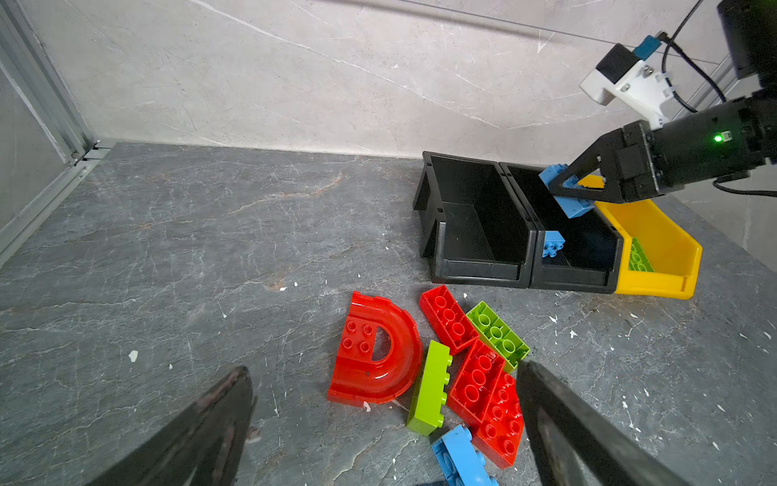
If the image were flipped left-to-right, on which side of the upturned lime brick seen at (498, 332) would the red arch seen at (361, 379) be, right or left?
right
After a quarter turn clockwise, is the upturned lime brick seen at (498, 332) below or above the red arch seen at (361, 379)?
below
